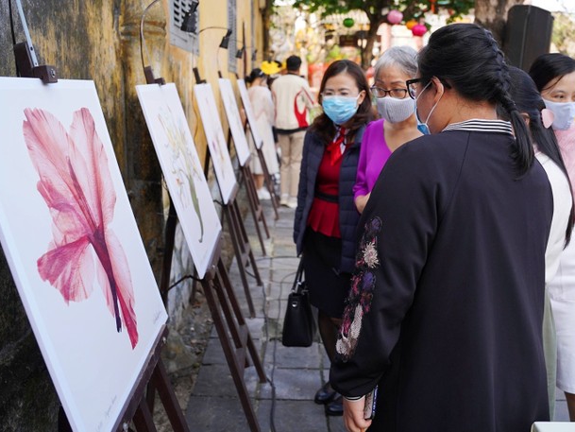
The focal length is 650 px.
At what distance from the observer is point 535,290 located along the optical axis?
1.67 m

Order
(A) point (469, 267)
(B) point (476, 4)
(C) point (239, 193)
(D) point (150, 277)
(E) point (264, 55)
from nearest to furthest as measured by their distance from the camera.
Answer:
(A) point (469, 267) < (D) point (150, 277) < (B) point (476, 4) < (C) point (239, 193) < (E) point (264, 55)

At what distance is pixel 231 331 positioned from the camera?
327cm

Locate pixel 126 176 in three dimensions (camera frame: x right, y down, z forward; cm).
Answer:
(-86, -21, 347)

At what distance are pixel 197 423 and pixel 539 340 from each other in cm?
198

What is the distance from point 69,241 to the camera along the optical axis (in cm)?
146

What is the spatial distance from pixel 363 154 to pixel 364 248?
4.47 feet

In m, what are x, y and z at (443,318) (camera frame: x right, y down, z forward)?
(0.37, 0.24, 1.55)

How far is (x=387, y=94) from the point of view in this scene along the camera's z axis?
2.72 meters

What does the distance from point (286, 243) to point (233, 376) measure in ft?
13.8

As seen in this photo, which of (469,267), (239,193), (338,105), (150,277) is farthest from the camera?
(239,193)

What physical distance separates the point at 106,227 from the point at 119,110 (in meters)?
1.75

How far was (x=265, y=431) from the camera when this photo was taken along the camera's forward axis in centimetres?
316

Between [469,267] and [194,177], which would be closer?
[469,267]

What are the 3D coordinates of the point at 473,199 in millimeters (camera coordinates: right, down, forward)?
(427, -37, 1506)

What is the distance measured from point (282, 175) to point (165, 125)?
6.02m

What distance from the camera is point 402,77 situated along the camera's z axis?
2694 mm

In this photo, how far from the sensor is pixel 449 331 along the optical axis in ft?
5.11

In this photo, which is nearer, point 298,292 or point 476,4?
point 298,292

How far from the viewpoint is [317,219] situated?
312 cm

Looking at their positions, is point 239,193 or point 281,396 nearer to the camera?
point 281,396

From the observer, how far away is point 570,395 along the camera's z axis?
2.56 meters

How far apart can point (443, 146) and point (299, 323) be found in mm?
1771
